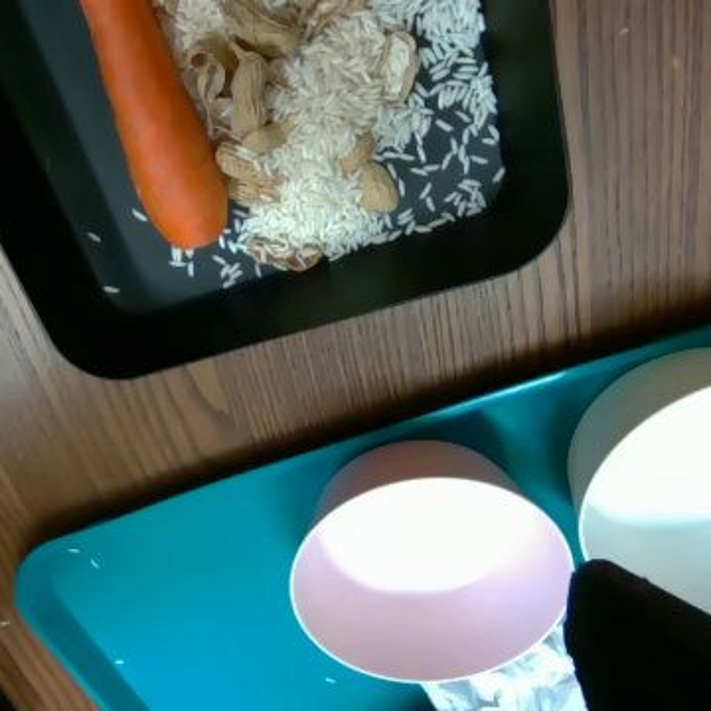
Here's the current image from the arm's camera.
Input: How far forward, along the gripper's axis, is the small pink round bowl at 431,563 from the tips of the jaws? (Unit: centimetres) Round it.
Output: Estimated 17 centimetres.
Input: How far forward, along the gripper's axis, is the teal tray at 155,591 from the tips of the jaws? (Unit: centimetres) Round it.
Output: Estimated 19 centimetres.
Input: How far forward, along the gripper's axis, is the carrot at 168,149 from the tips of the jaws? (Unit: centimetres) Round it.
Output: Estimated 15 centimetres.
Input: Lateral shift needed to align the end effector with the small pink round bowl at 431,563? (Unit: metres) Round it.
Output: Estimate: 0.08 metres right.
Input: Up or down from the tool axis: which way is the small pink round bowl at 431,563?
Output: The gripper should go down.
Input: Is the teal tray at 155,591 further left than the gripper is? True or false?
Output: true
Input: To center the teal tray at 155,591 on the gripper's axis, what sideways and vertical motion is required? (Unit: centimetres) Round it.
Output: Go 6 centimetres left and 20 centimetres down.
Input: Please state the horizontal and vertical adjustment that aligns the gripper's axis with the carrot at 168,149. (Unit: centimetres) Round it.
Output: It's 3 centimetres left and 4 centimetres up.
